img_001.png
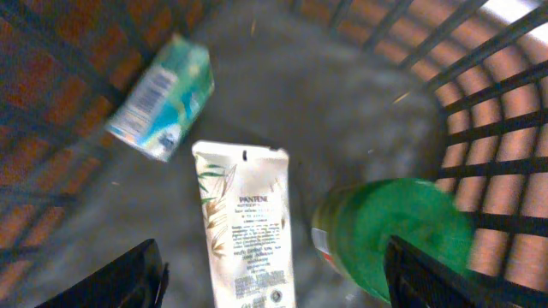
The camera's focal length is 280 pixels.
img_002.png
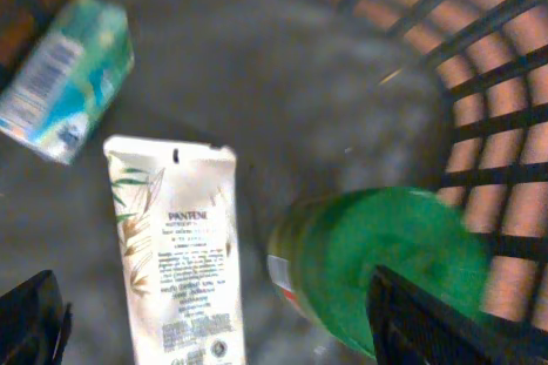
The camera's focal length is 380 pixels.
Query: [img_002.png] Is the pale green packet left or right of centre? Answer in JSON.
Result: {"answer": "left"}
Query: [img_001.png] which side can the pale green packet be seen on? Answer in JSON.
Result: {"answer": "left"}
